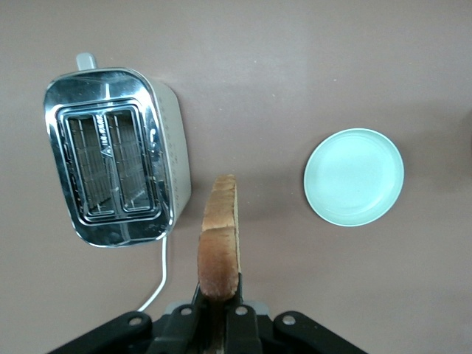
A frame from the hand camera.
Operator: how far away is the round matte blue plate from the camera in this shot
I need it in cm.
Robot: 58.0
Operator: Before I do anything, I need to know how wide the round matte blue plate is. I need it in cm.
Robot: 20.0
